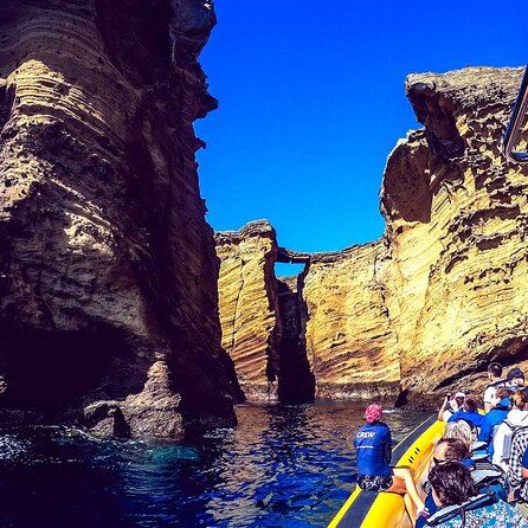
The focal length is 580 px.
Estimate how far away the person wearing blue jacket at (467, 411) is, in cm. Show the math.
Opposite edges: (447, 419), (483, 419)
Actual size: about 35.6 cm
Size in the image = 483 - 447 = 36 px
Distance from the camera = focal length * actual size / size in the image = 580 * 35.6 / 36 = 573.6 cm
